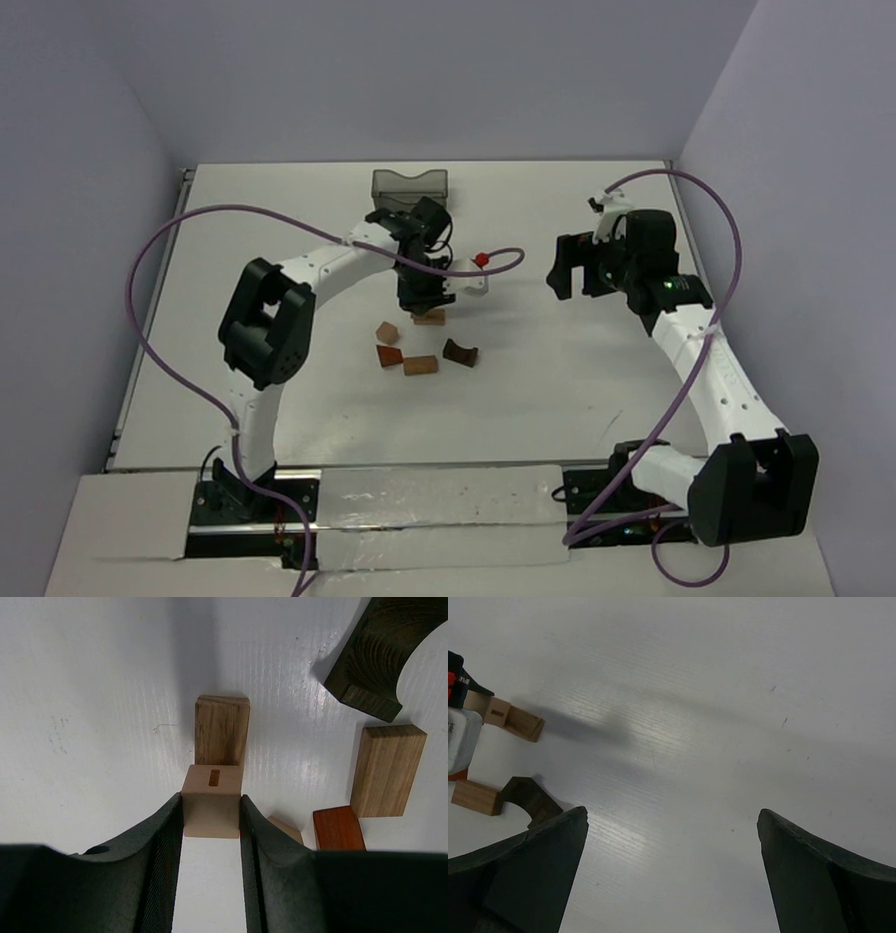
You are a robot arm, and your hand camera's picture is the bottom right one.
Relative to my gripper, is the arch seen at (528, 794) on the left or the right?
That's left.
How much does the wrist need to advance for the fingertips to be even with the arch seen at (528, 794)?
Estimated 11.4cm.
